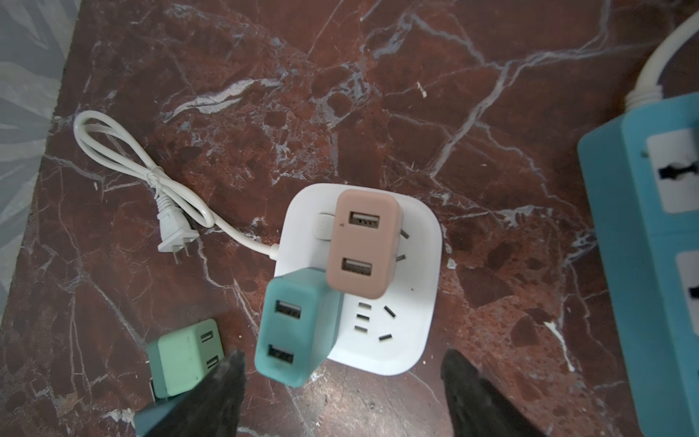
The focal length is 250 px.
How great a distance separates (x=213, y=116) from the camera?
0.220 m

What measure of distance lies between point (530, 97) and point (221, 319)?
0.881ft

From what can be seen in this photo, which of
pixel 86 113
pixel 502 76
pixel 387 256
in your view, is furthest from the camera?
pixel 86 113

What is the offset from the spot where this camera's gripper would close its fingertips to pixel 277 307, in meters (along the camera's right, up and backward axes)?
(-0.027, 0.014, -0.015)

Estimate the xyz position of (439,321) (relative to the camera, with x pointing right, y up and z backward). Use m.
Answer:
(0.065, -0.062, -0.160)

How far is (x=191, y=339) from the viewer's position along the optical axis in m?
0.181

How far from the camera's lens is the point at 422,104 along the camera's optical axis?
6.74 inches

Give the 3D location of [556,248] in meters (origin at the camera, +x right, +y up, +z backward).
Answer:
(0.128, -0.016, -0.145)

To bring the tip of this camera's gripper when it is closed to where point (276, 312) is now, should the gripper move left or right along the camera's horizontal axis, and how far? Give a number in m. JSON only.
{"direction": "left", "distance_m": 0.027}

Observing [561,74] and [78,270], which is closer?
[561,74]

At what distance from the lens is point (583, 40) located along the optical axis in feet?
0.484

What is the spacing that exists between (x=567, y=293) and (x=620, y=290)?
21mm

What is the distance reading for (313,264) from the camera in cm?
15.5

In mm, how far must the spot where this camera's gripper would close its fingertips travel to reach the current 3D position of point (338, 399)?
105

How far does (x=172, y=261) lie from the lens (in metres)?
0.223

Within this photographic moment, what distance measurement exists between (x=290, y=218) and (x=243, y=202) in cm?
6.6

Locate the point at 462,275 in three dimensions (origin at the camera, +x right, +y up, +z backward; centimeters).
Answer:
(7.9, -3.3, -15.8)

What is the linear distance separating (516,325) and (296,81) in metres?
0.223

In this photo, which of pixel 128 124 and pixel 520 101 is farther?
pixel 128 124

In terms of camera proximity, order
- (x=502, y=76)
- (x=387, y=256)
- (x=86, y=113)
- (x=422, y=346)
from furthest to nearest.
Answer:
(x=86, y=113), (x=502, y=76), (x=422, y=346), (x=387, y=256)

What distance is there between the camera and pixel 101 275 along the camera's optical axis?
24.6 centimetres

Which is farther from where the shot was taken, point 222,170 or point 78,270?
point 78,270

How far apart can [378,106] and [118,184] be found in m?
0.264

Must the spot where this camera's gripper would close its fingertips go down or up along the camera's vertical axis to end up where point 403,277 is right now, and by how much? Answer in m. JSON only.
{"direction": "up", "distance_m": 0.020}

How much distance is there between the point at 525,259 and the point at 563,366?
0.192 ft

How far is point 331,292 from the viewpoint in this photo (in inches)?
4.68

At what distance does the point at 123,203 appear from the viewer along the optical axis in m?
0.245
